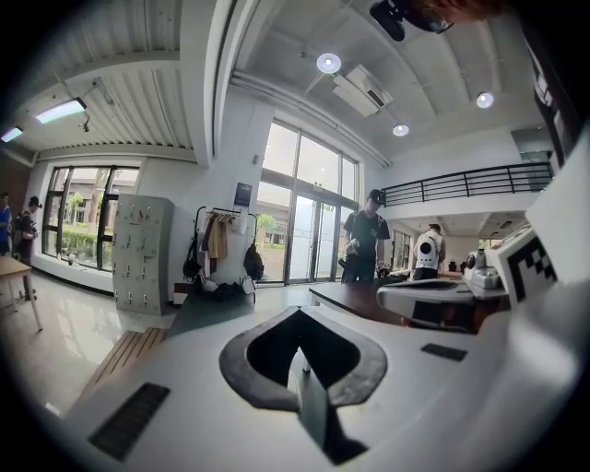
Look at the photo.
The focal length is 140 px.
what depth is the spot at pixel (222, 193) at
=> Looks like 232.5 centimetres.
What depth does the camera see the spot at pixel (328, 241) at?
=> Approximately 385.0 centimetres.
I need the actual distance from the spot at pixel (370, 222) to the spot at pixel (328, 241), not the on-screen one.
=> Approximately 228.0 centimetres.
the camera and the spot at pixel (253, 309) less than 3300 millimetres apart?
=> yes
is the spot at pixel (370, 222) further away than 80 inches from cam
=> no
